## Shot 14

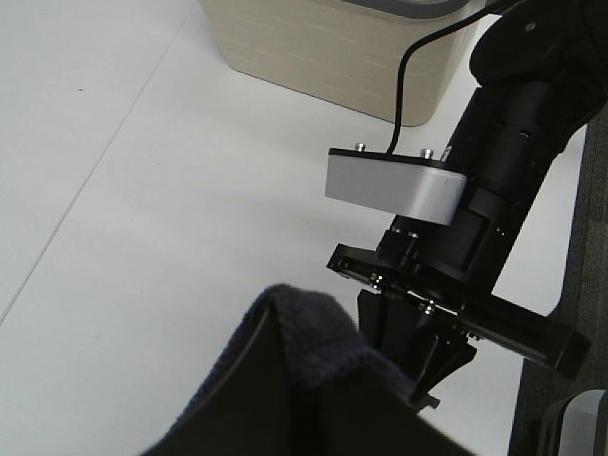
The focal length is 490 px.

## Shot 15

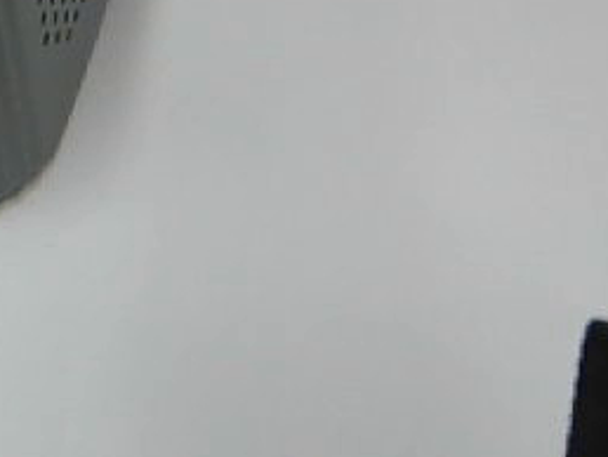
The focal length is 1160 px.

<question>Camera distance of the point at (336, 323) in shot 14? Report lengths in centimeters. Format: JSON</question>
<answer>{"estimate_cm": 10.4}</answer>
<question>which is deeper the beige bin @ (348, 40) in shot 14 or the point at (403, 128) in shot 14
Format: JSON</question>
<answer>{"estimate": "point at (403, 128) in shot 14"}</answer>
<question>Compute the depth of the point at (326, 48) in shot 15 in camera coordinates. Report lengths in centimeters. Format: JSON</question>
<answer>{"estimate_cm": 47.3}</answer>
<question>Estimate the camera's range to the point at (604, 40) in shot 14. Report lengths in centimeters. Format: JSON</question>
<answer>{"estimate_cm": 28.7}</answer>
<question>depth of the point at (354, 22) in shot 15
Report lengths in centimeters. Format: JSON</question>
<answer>{"estimate_cm": 48.1}</answer>
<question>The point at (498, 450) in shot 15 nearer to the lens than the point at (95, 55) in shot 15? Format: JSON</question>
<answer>{"estimate": true}</answer>
